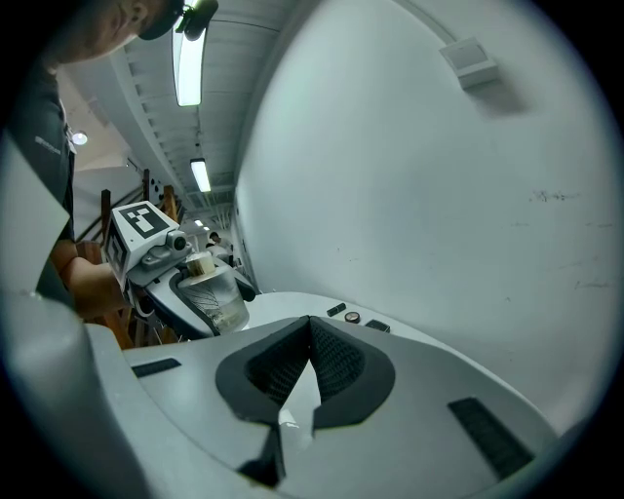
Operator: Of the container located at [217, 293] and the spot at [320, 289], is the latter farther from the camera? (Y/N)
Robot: Y
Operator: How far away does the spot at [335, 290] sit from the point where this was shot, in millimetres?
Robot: 637 millimetres
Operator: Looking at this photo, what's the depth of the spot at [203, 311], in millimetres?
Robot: 120 millimetres
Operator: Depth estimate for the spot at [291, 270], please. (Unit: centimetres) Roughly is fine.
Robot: 105 centimetres
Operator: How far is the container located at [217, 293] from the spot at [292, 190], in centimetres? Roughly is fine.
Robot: 73 centimetres
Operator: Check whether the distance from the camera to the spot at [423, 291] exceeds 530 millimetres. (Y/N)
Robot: N
